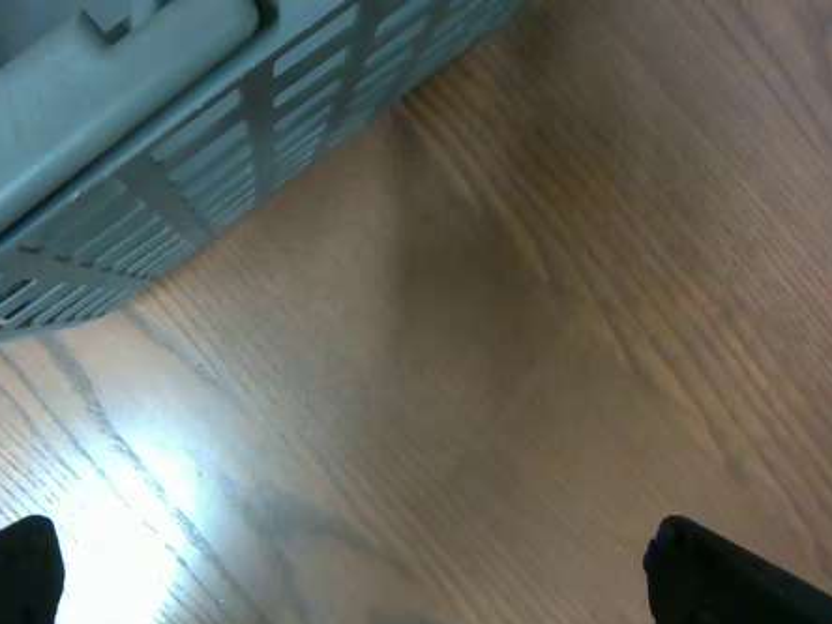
Is the gripper's aim off the grey basket at pixel [42, 199] by no more than 1.3 inches?
no
I want to know how far the grey basket at pixel [42, 199] is from the camera.
around 4.5 inches
